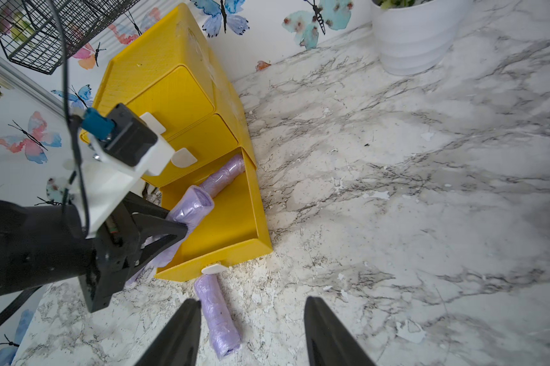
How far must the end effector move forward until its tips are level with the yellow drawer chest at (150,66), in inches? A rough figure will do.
11
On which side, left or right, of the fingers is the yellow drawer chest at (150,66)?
left
